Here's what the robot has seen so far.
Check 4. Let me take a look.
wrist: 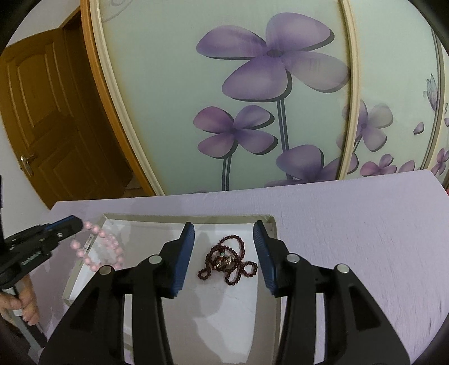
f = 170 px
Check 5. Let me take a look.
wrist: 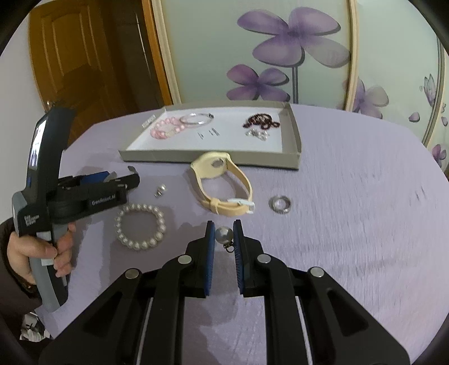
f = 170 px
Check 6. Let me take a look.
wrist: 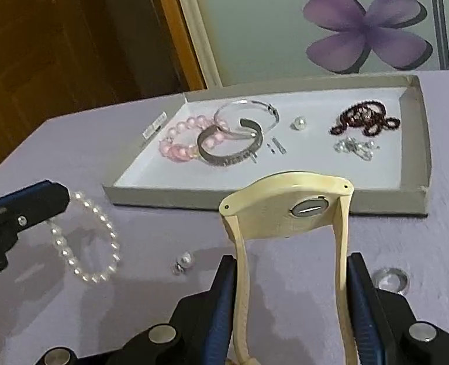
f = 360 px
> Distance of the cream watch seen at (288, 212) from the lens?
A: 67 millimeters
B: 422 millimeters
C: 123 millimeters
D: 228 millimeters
C
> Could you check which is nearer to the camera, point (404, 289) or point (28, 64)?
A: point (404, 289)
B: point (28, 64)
A
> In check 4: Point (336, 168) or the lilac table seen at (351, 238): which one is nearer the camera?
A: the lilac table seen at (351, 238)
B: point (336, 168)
A
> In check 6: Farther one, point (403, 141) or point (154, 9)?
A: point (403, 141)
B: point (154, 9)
B
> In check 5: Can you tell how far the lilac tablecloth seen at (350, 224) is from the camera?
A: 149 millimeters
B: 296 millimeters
A
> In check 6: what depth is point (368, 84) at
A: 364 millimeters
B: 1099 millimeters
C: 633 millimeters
A
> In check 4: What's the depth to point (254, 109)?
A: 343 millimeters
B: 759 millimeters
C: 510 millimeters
C
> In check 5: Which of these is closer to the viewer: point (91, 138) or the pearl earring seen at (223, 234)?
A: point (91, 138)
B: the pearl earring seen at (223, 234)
B
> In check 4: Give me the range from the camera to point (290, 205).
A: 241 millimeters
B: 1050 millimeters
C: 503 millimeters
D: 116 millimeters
A
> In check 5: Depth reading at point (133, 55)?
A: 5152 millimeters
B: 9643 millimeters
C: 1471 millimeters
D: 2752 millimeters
C
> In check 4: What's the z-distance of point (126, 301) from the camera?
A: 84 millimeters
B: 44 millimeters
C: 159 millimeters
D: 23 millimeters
C
